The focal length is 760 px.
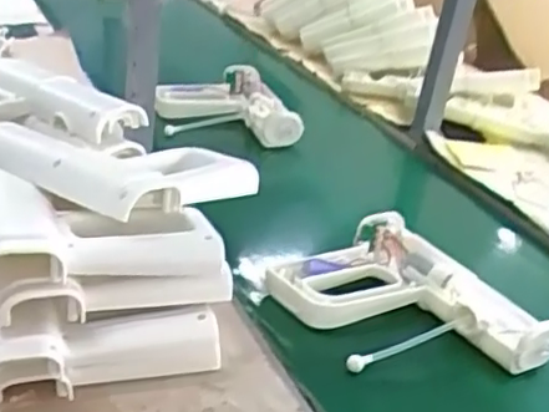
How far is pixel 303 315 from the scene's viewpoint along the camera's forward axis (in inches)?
27.39

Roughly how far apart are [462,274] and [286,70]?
78.7cm

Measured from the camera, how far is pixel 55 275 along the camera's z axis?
0.52 m

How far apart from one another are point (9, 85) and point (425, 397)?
493 mm

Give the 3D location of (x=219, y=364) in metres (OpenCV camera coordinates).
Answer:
(-0.044, 0.127, 0.607)

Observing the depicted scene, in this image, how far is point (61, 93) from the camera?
724mm

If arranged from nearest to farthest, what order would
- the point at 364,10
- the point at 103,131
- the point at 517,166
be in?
the point at 103,131 < the point at 517,166 < the point at 364,10

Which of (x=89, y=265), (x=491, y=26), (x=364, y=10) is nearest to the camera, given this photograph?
(x=89, y=265)

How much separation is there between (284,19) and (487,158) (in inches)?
25.22

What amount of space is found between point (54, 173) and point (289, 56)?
94.2cm

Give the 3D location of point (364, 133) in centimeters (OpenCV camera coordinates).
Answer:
(14.1, -11.4, 122.6)

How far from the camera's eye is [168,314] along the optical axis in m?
0.57

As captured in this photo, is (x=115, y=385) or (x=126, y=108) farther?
(x=126, y=108)

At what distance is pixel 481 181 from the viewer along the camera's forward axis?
1.03m

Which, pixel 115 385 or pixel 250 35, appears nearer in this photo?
pixel 115 385

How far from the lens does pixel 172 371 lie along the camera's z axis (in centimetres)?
58.8

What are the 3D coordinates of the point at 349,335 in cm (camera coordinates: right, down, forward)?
(6.6, 11.6, 68.7)

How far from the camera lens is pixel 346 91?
1307 mm

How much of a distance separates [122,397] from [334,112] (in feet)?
2.49

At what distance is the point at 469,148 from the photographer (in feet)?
3.70

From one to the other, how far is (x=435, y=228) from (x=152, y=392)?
587 millimetres

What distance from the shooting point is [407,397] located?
0.64 meters

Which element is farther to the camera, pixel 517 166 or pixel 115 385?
pixel 517 166
